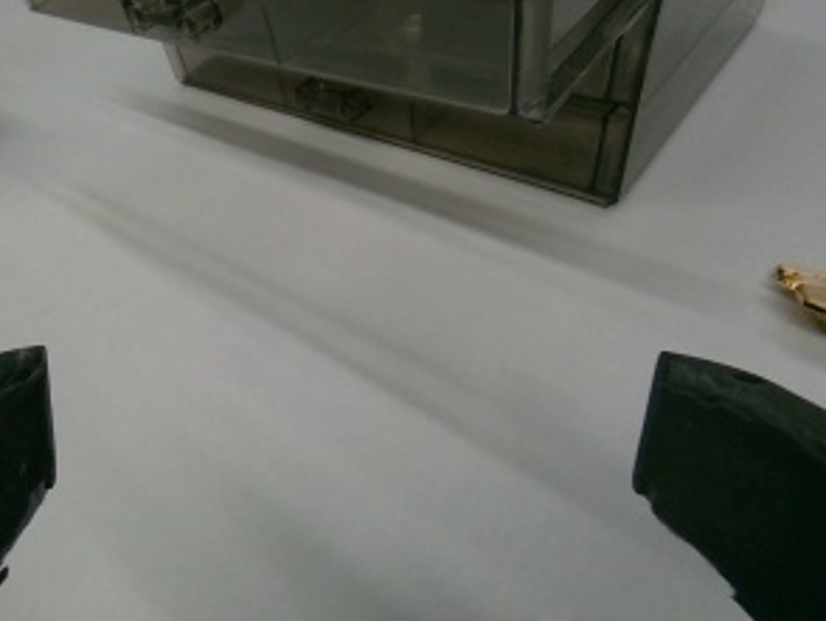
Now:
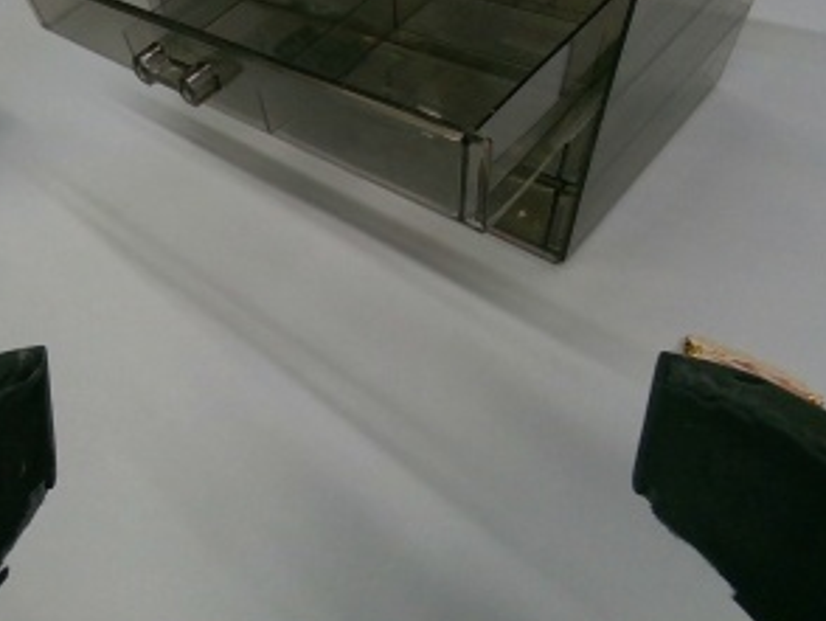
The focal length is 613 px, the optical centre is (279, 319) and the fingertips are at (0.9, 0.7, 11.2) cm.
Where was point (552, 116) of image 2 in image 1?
[600, 9]
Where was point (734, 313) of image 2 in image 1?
out of view
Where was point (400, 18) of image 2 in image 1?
out of view
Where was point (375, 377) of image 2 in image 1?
[412, 341]
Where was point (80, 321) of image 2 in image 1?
[81, 318]
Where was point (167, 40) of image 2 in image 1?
out of view
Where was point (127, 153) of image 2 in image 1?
[129, 148]
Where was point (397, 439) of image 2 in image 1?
[445, 405]
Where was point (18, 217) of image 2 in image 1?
[16, 218]
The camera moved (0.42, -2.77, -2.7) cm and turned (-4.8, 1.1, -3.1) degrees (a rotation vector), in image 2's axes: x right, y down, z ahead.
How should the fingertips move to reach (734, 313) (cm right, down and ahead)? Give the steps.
In image 1: out of view, so can't triangulate
Depth ≈ 20.5 cm
Right of the camera ≈ 15.4 cm
Down from the camera ≈ -0.2 cm
From the fingertips = (right, down, depth) - fingertips = (15.4, -0.2, 20.5) - (0.9, 0.7, 11.2) = (14.5, -0.9, 9.3) cm
Between the fingers? no
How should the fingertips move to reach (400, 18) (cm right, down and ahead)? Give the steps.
In image 1: out of view, so can't triangulate
Depth ≈ 21.4 cm
Right of the camera = (x - centre x) × depth / focal length = (400 - 279) × 21.4 / 613 = 4.2 cm
Down from the camera = (y - centre y) × depth / focal length = (18 - 319) × 21.4 / 613 = -10.5 cm
From the fingertips = (right, down, depth) - fingertips = (4.2, -10.5, 21.4) - (0.9, 0.7, 11.2) = (3.3, -11.2, 10.2) cm
Between the fingers? no
